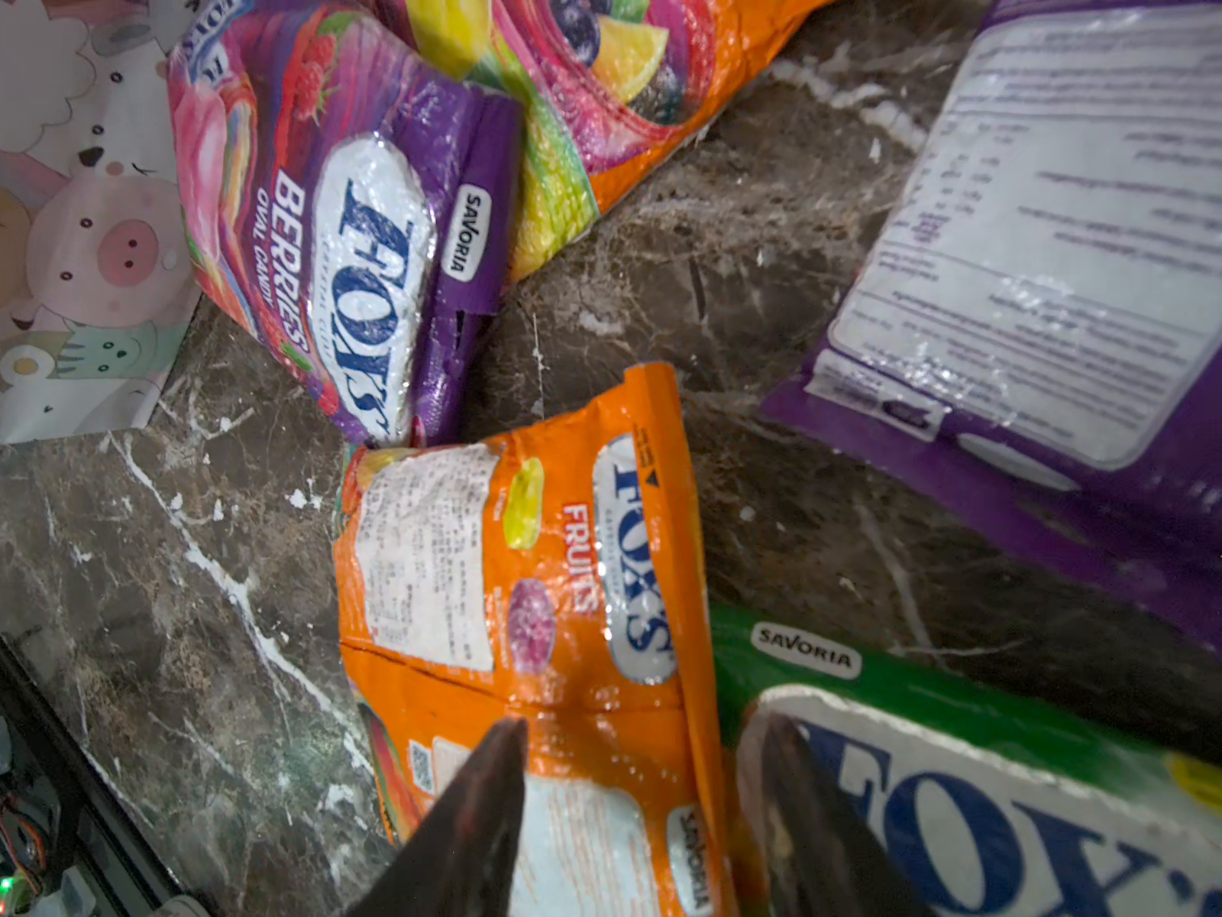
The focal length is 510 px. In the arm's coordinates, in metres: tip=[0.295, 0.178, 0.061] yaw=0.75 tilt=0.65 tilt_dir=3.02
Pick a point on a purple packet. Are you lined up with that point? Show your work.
Purple packet: pixel (348, 160)
Spot straight below the gripper: (641, 740)
Gap right in the image ≈ -0.076 m
Gap up in the image ≈ 0.118 m
Image right, in the arm's axes = (cos(yaw), sin(yaw)) = (cos(0.75), sin(0.75)) = (0.732, 0.682)
Image up, in the arm's axes = (-sin(yaw), cos(yaw)) = (-0.682, 0.732)
Move = gap right * image right + gap up * image up = -0.076 * (0.732, 0.682) + 0.118 * (-0.682, 0.732) = (-0.136, 0.035) m
Goal = tip + move = (0.295, 0.178) + (-0.136, 0.035) = (0.159, 0.213) m
Distance to move = sqrt((-0.136)^2 + 0.035^2) = 0.140 m
Lined up (within 0.02 m)? 0.140 >= 0.02, so no
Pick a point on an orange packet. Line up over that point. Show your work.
Orange packet: pixel (522, 545)
Spot straight below the gripper: (641, 740)
Gap right in the image ≈ -0.026 m
Gap up in the image ≈ 0.032 m
Image right, in the arm's axes = (cos(yaw), sin(yaw)) = (cos(0.75), sin(0.75)) = (0.732, 0.682)
Image up, in the arm's axes = (-sin(yaw), cos(yaw)) = (-0.682, 0.732)
Move = gap right * image right + gap up * image up = -0.026 * (0.732, 0.682) + 0.032 * (-0.682, 0.732) = (-0.041, 0.006) m
Goal = tip + move = (0.295, 0.178) + (-0.041, 0.006) = (0.254, 0.184) m
Distance to move = sqrt((-0.041)^2 + 0.006^2) = 0.041 m
Lined up before the move (within 0.02 m)? 0.041 >= 0.02, so no
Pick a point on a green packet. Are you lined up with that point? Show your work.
Green packet: pixel (1031, 813)
Spot straight below the gripper: (641, 740)
Gap right in the image ≈ 0.065 m
Gap up in the image ≈ -0.008 m
Image right, in the arm's axes = (cos(yaw), sin(yaw)) = (cos(0.75), sin(0.75)) = (0.732, 0.682)
Image up, in the arm's axes = (-sin(yaw), cos(yaw)) = (-0.682, 0.732)
Move = gap right * image right + gap up * image up = 0.065 * (0.732, 0.682) + (-0.008) * (-0.682, 0.732) = (0.053, 0.038) m
Goal = tip + move = (0.295, 0.178) + (0.053, 0.038) = (0.348, 0.216) m
Distance to move = sqrt(0.053^2 + 0.038^2) = 0.065 m
Lined up (within 0.02 m)? 0.065 >= 0.02, so no
